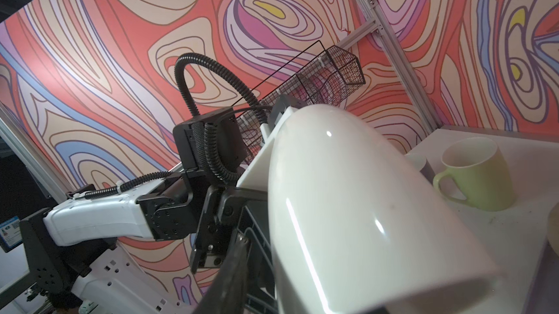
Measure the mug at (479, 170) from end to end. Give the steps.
Real span ≈ 11.9 cm
Endpoints: (469, 205), (489, 138)
Span in pixels = √((489 − 469)² + (205 − 138)²) = 70 px
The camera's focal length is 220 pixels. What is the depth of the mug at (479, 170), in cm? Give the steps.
Depth = focal length × real span ÷ span in pixels = 220 × 11.9 ÷ 70 = 37.4 cm
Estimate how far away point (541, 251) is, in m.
0.30
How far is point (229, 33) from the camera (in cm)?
65.7
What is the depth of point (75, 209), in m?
0.29
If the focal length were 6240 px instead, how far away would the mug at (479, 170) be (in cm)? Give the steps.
Depth = focal length × real span ÷ span in pixels = 6240 × 11.9 ÷ 70 = 1060.8 cm
